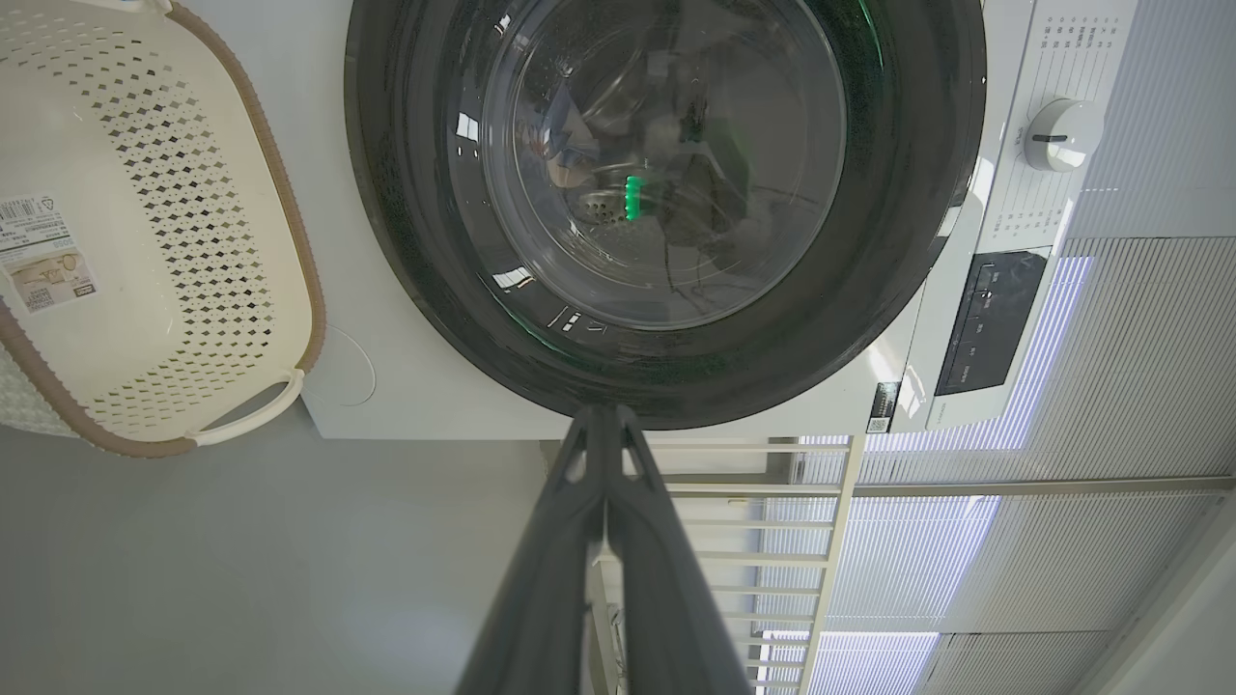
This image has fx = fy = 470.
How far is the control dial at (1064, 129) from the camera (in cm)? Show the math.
Actual span ≈ 4.9 cm
Endpoints: (1059, 172), (1068, 99)
Span in the image = √((1068 - 1059)² + (172 - 99)²) = 74 px
Depth = focal length · actual span / span in the image = 470 · 4.9 / 74 = 31.1 cm
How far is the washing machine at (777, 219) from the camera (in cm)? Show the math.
Actual span ≈ 63.5 cm
Endpoints: (305, 219), (1068, 219)
Span in the image = 1068 - 305 = 763 px
Depth = focal length · actual span / span in the image = 470 · 63.5 / 763 = 39.1 cm
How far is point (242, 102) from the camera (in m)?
0.348
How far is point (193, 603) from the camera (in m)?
0.406
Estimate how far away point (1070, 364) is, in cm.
131.6
